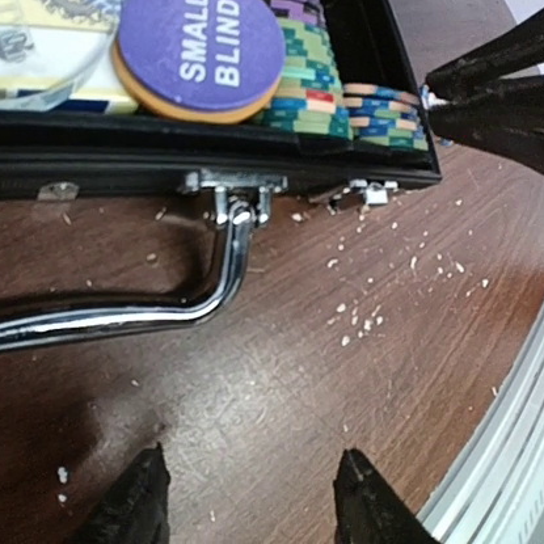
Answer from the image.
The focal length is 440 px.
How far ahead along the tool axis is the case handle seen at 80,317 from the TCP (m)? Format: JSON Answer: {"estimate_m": 0.026}
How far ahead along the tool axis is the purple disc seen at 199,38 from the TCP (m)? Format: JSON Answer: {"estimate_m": 0.057}
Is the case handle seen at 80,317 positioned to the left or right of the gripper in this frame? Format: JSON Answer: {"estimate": "left"}
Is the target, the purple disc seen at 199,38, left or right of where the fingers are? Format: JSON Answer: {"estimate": "left"}
